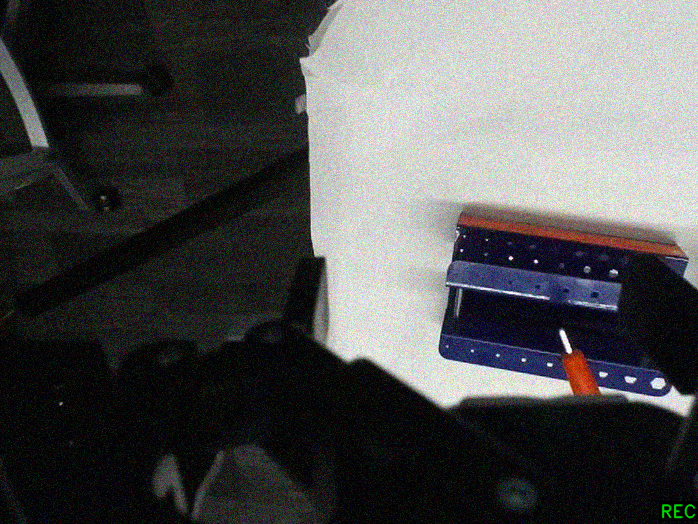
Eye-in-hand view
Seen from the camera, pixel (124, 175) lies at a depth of 1.7 metres.
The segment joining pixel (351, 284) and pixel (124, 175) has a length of 1.3 metres.
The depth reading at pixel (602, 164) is 0.4 metres.
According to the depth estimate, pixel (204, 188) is 1.6 metres from the camera.
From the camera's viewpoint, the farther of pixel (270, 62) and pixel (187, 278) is pixel (187, 278).
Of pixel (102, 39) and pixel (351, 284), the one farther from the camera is pixel (102, 39).
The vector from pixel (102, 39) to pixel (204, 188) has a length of 0.5 metres.
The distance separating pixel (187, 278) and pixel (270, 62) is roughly 0.7 metres.
